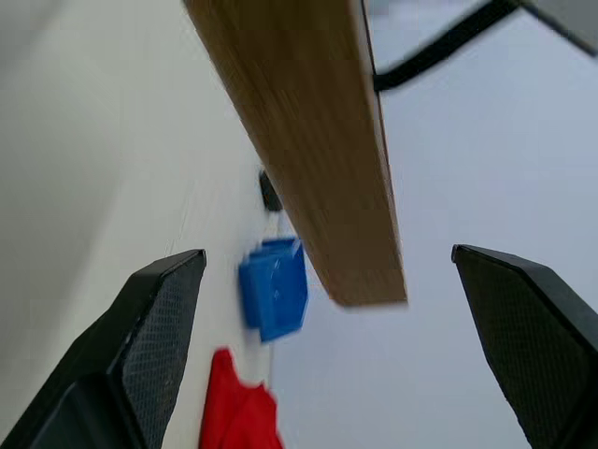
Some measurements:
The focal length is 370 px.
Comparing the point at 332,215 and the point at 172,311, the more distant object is the point at 332,215.
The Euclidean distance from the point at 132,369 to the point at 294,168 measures 6 centimetres.
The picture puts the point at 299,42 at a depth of 8 centimetres.
